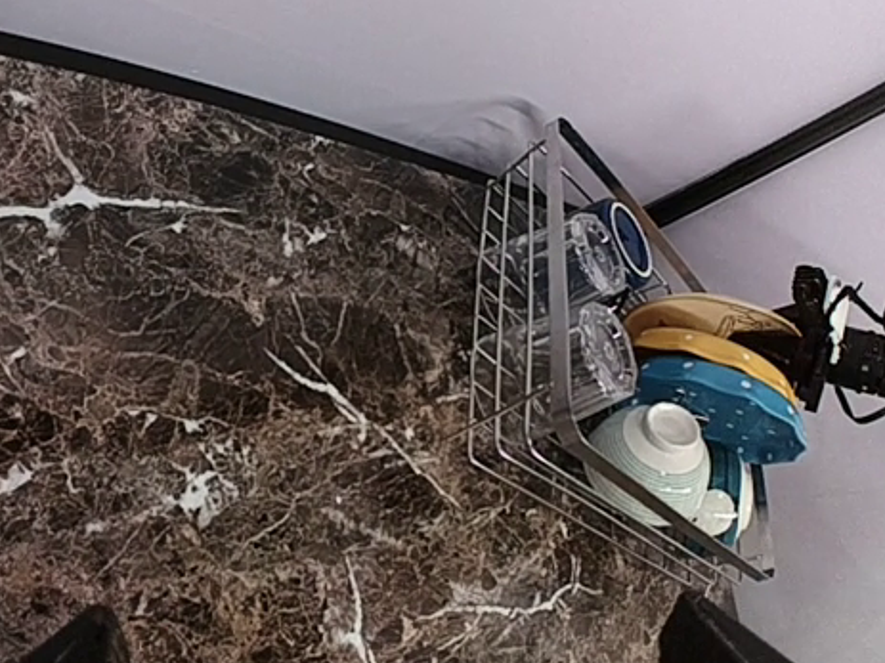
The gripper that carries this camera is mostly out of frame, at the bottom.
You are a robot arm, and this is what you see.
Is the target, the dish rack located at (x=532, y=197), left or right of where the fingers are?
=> right
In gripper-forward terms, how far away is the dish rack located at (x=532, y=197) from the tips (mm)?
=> 425
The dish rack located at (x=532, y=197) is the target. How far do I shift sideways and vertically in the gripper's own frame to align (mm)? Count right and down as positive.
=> (112, 45)
